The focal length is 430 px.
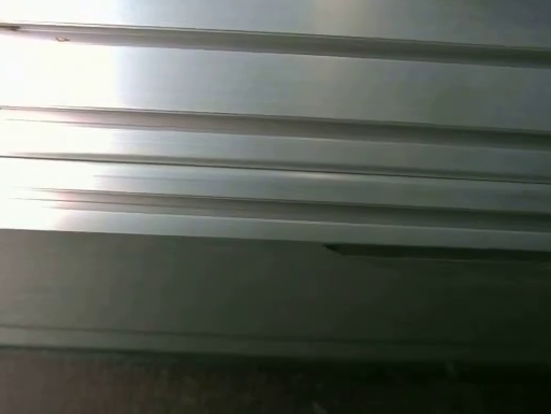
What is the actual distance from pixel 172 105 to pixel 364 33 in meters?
0.10

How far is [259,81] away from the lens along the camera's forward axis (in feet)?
0.67

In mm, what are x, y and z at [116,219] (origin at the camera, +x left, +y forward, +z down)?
(83, 220, 7)

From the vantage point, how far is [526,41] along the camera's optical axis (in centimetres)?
20.7

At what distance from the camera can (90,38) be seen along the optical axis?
200 millimetres

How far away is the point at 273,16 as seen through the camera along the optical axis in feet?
0.66

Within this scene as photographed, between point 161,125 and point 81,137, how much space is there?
0.137 feet

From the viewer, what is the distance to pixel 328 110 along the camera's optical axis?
0.21 meters

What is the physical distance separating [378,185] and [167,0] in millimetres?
136

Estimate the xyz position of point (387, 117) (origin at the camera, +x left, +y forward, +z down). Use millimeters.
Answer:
(-54, 207, -43)

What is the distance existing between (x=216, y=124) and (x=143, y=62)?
4.4cm

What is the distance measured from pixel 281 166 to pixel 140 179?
0.07m

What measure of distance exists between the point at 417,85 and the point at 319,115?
0.05 metres

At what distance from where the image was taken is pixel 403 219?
22.6 cm

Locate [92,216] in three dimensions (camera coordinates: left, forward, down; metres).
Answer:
(0.096, 0.220, 0.005)

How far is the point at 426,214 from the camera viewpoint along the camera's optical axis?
226 mm

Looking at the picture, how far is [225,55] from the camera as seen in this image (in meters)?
0.20

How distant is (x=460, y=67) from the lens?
0.685 ft
